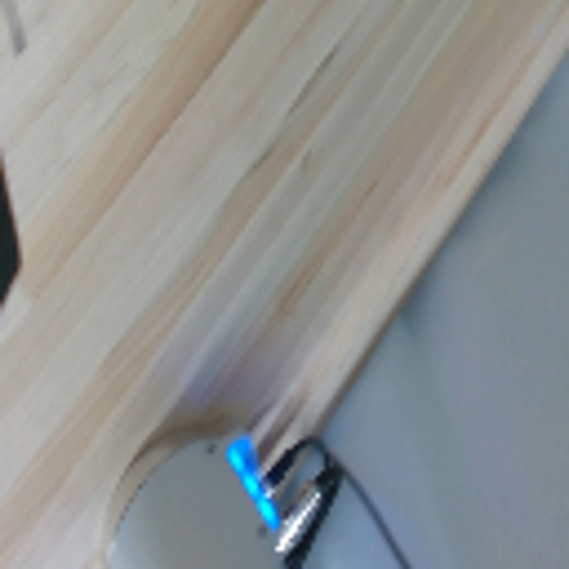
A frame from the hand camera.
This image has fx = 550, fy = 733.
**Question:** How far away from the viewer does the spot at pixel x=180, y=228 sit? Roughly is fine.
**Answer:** approximately 44 cm

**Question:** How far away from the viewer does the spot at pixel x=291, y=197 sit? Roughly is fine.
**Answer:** approximately 50 cm

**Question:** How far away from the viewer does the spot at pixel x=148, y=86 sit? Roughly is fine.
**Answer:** approximately 38 cm

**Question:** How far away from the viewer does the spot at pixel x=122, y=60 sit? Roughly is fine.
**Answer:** approximately 37 cm

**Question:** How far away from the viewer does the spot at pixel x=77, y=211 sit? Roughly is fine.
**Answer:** approximately 38 cm

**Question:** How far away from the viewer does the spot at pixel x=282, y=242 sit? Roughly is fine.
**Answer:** approximately 51 cm

